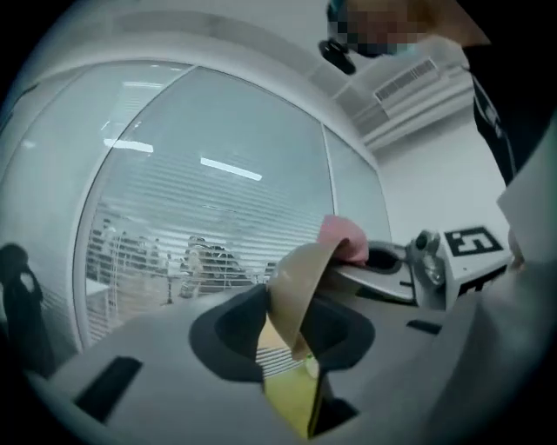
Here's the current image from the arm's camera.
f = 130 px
Q1. Let me know the depth of the surface at column 305, row 185. Round it.
A1. approximately 25 in

Q2. Let me know the depth of the surface at column 275, row 193. Round it.
A2. approximately 21 in

Q3. Let me know the depth of the surface at column 257, row 112. Round it.
A3. approximately 24 in

